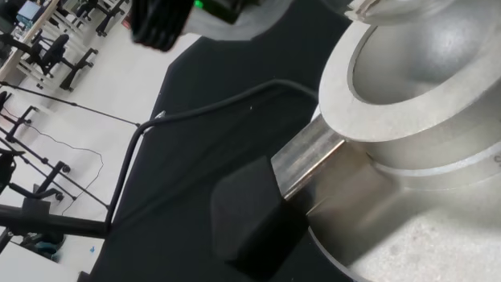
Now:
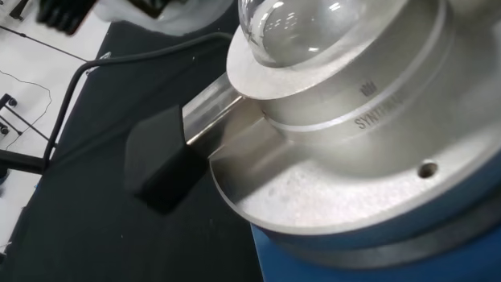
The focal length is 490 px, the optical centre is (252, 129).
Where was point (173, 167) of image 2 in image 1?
[271, 228]
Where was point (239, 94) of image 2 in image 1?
[341, 138]
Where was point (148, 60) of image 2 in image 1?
[204, 114]
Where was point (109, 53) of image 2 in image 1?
[163, 112]
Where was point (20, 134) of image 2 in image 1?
[74, 199]
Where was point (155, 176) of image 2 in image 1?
[252, 238]
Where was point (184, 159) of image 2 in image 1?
[282, 217]
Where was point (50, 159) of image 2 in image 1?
[112, 221]
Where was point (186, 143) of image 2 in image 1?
[284, 197]
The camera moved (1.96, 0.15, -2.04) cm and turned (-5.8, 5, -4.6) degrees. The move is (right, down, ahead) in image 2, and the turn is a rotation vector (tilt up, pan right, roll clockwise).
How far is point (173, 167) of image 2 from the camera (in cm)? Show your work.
Same point in image 1: (271, 228)
Lens distortion: small
Corrected for the turn = (271, 228) rotated by (5.8, -5, 4.6) degrees = (222, 177)
Disparity in x = 222 − 173 = 49 px
Pixels from centre = 222 − 252 = -30 px
Depth = (focal length × move right − pixels from centre × move ahead) ÷ disparity = (490 × 1.96 − (-30) × (-2.04)) ÷ 49 = (960.4 − 61.2) ÷ 49 = 899.2 ÷ 49 = 18.4 cm
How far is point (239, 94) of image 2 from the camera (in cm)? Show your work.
Same point in image 1: (341, 138)
Lens distortion: small
Corrected for the turn = (341, 138) rotated by (5.8, -5, 4.6) degrees = (299, 94)
Disparity in x = 299 − 239 = 60 px
Pixels from centre = 299 − 252 = 47 px
Depth = (focal length × move right − pixels from centre × move ahead) ÷ disparity = (490 × 1.96 − 47 × (-2.04)) ÷ 60 = (960.4 − (-95.88)) ÷ 60 = 1056.28 ÷ 60 = 17.6 cm
